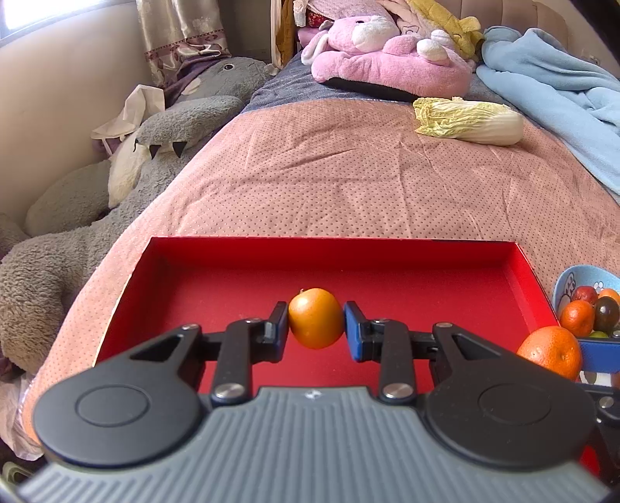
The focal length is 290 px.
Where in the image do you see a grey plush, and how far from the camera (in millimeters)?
(78,240), 542 millimeters

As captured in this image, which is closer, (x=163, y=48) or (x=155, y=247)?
(x=155, y=247)

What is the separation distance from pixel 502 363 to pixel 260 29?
206.3 centimetres

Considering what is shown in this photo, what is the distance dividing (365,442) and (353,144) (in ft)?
1.318

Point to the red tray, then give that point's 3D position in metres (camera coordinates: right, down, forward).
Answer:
(388,248), at (0.060, 0.008, 0.228)

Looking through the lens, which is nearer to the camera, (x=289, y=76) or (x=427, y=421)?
(x=427, y=421)

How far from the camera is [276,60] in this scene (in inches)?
47.92

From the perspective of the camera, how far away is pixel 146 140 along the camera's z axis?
2.227ft

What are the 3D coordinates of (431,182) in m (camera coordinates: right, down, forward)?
(0.148, -0.070, 0.340)

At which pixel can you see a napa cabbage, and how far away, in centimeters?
(469, 120), 40.5 centimeters

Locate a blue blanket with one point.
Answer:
[562,85]

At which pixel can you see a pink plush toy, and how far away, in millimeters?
(388, 66), 495 millimeters

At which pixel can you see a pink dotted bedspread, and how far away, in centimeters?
[349,186], 33.7 centimeters

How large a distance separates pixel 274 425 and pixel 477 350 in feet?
0.219

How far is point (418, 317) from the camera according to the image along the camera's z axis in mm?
209

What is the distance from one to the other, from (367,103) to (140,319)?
0.516m

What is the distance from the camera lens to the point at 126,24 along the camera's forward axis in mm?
848

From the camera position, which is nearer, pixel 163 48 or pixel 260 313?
pixel 260 313

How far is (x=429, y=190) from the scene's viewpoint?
1.079 feet

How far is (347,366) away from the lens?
18.3 cm

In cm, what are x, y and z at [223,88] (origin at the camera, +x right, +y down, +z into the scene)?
(-36.9, -60.7, 101.3)

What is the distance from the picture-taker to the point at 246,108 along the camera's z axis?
0.592 meters

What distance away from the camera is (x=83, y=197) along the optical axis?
68.6cm
